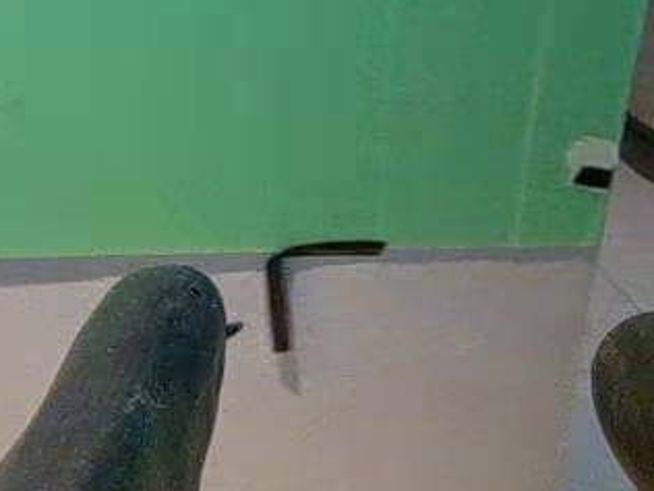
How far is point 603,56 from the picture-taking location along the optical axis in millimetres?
646

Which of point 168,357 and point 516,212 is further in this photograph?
point 516,212

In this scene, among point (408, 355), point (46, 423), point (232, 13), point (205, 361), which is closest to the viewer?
point (46, 423)

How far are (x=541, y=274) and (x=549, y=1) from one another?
236 mm

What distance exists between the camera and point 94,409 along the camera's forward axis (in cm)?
7.0

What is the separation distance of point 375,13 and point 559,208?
0.229 metres

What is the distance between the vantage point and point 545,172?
686 millimetres

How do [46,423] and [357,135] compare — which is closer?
[46,423]

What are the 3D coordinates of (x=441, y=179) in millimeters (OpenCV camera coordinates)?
(93, -54, 680)

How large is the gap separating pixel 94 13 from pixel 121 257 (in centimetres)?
19.5

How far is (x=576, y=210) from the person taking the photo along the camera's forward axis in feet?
2.308

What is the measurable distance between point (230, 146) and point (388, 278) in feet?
0.585

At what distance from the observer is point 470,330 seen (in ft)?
2.469

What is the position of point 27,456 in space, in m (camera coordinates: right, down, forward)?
(-0.024, 0.017, 0.066)

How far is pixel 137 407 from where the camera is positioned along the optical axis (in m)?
0.072

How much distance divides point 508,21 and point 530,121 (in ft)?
0.271

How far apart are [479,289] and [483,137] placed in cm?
14.2

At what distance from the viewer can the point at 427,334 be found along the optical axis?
0.751m

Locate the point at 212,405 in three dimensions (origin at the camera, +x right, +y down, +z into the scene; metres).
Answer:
(-0.013, 0.018, 0.096)

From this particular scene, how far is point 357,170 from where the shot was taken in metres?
0.670

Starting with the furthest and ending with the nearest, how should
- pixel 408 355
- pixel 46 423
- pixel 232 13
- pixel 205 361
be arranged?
pixel 408 355 → pixel 232 13 → pixel 205 361 → pixel 46 423

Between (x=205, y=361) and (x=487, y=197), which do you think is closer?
(x=205, y=361)

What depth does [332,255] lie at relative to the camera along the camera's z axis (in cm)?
70.4
